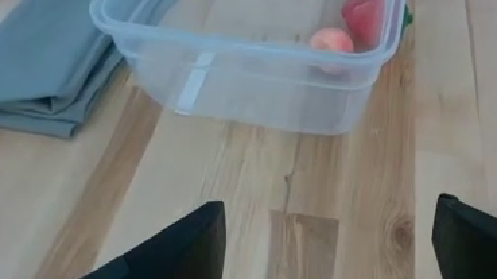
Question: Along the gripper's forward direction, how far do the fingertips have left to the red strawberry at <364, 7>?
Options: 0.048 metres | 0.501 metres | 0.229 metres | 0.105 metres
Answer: 0.229 metres

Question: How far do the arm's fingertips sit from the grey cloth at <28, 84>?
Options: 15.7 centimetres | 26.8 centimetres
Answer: 26.8 centimetres

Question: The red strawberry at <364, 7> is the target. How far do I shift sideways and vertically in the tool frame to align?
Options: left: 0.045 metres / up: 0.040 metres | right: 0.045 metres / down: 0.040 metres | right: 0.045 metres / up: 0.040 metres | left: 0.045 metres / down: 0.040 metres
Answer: right: 0.045 metres / up: 0.040 metres

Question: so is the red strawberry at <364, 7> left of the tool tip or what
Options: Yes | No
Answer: No

